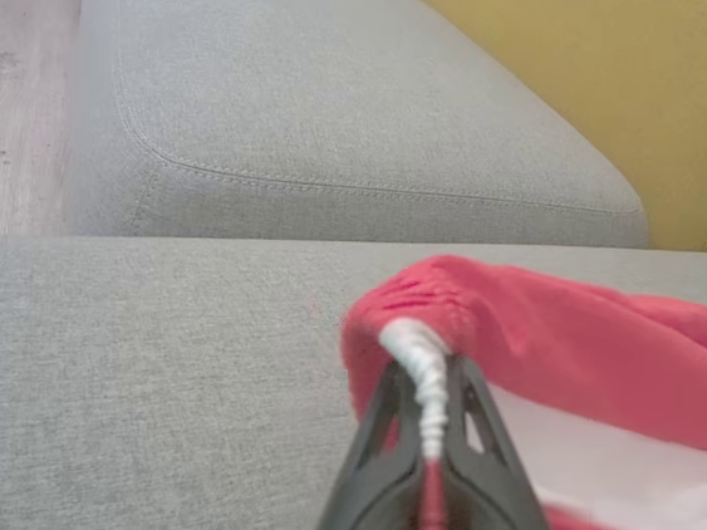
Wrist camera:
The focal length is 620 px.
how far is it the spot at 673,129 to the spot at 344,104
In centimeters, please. The vector from the spot at 673,129 to the spot at 344,104 has a length of 41.7 centimeters.
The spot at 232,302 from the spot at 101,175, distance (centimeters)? Measured in 3D, the distance from the spot at 232,302 to the spot at 101,175 is 27.6 centimeters.
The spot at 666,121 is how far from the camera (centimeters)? From the look of it, the spot at 666,121 is 72.6 centimeters from the camera.
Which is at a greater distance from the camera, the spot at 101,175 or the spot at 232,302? In terms of distance to the camera, between the spot at 101,175 and the spot at 232,302 the larger belongs to the spot at 101,175.
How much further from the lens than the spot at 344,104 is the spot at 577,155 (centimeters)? The front-to-back separation from the spot at 344,104 back to the spot at 577,155 is 10.3 centimeters.
